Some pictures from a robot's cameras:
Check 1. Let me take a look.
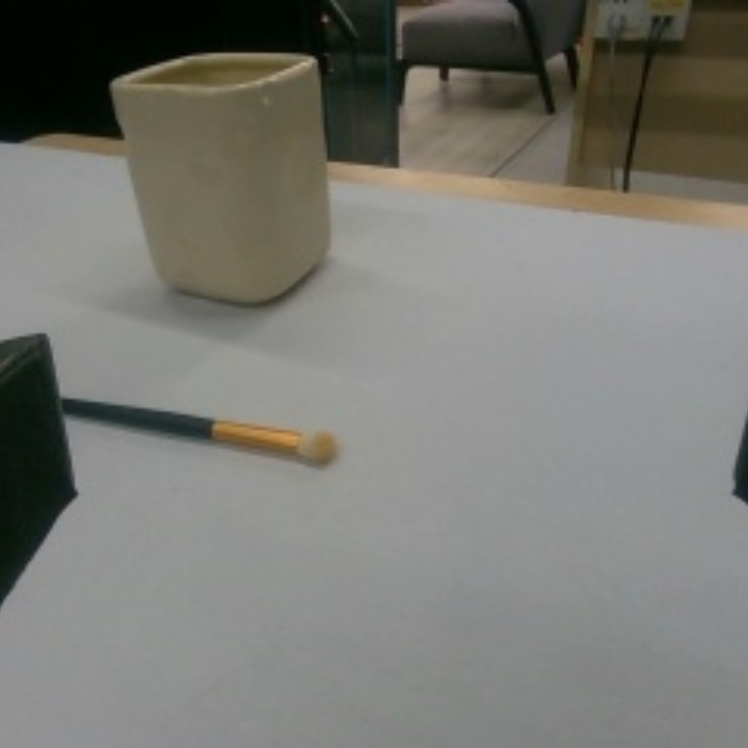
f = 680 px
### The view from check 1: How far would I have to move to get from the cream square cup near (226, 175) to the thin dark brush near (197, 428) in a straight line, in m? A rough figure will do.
0.12 meters

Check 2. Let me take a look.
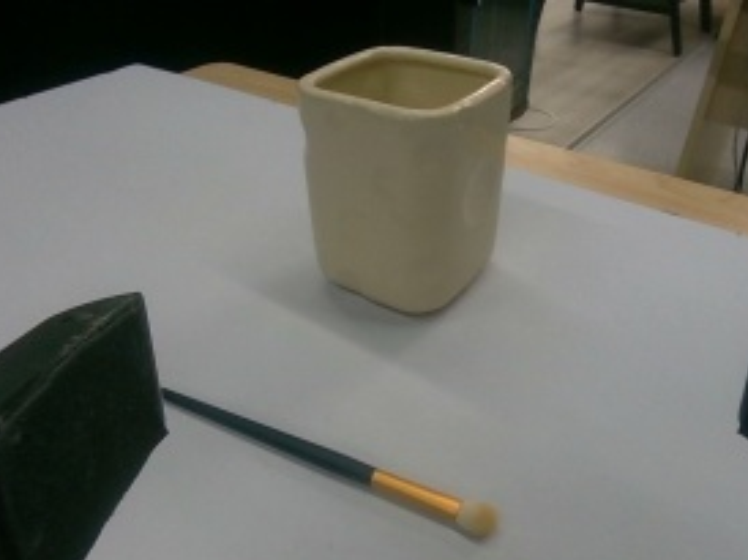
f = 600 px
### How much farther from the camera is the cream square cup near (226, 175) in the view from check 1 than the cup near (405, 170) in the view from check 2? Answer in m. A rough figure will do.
0.06 meters

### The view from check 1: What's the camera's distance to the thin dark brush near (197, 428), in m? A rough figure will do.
0.27 meters

